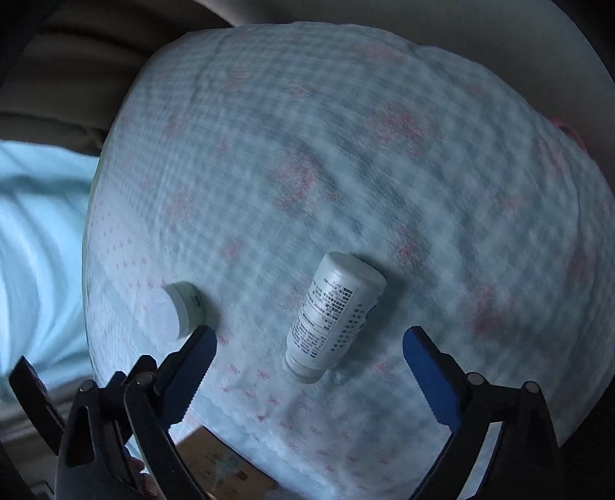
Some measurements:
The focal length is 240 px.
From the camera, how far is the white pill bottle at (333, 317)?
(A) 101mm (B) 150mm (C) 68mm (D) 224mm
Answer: B
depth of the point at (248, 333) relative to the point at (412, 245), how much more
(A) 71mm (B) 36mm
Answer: A
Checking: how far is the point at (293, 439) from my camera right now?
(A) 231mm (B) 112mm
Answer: A
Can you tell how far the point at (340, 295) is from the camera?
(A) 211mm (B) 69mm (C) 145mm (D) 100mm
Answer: C
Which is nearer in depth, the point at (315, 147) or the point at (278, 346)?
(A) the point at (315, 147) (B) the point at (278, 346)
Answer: A
